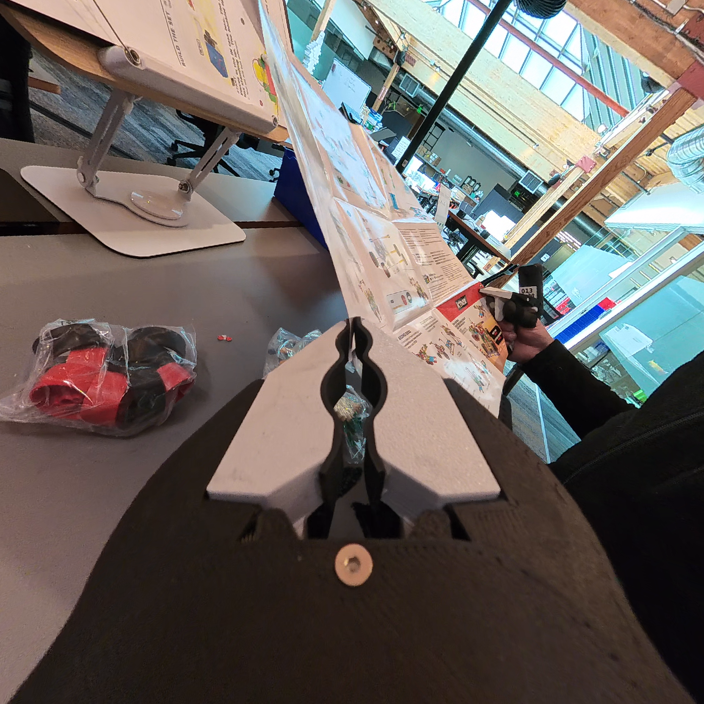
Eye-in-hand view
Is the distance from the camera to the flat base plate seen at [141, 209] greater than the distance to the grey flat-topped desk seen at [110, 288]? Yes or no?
Yes
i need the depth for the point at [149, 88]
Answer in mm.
290 millimetres.
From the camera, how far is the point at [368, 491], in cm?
That's 30.6 centimetres.
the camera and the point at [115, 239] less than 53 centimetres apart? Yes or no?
Yes
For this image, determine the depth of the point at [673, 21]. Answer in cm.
About 265.2 centimetres.
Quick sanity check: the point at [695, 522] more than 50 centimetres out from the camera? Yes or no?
No
